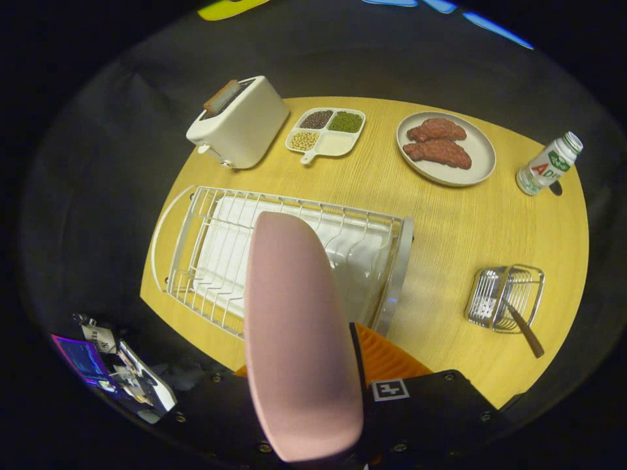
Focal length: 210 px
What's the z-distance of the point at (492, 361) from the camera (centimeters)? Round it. 19
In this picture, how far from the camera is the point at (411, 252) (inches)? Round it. 12
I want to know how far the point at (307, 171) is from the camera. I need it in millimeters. 413
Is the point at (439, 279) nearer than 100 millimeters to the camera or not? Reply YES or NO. NO.
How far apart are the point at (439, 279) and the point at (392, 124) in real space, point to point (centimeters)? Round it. 38
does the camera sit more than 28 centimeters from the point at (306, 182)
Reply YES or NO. YES.
